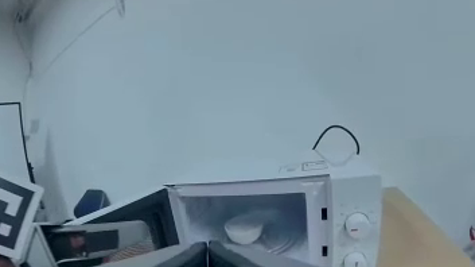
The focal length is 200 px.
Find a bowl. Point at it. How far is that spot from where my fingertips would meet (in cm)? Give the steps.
Where the fingertips would meet: at (198, 235), depth ≈ 10.7 cm
Bowl: at (244, 229), depth ≈ 46.2 cm
Ahead = object depth - fingertip depth = 46.2 - 10.7 = 35.5 cm
Right of the fingertips ≈ 8.7 cm
Down from the fingertips ≈ 16.4 cm
Total distance = √(ahead² + right² + down²) = √(35.5² + 8.7² + 16.4²) = 40.1 cm
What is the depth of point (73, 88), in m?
1.42
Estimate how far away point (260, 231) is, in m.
0.46
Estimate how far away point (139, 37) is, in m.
1.10
